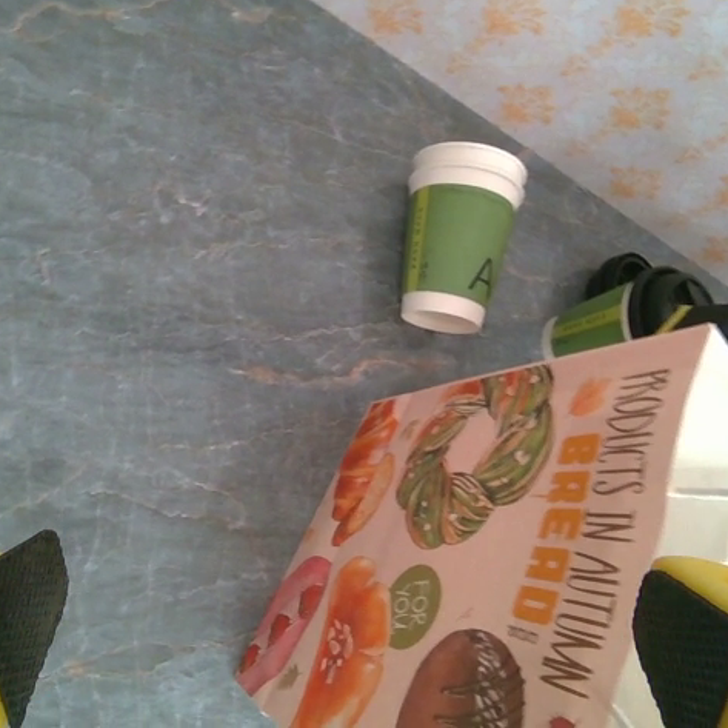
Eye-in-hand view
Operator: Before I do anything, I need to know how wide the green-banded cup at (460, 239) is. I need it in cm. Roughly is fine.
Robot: 7 cm
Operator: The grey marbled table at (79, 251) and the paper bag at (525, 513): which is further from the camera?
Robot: the grey marbled table
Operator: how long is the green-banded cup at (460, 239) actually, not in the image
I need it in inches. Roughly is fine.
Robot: 6 in
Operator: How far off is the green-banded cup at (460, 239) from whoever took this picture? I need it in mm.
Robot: 437 mm
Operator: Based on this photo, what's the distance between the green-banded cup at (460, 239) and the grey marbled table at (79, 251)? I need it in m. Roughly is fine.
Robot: 0.26 m
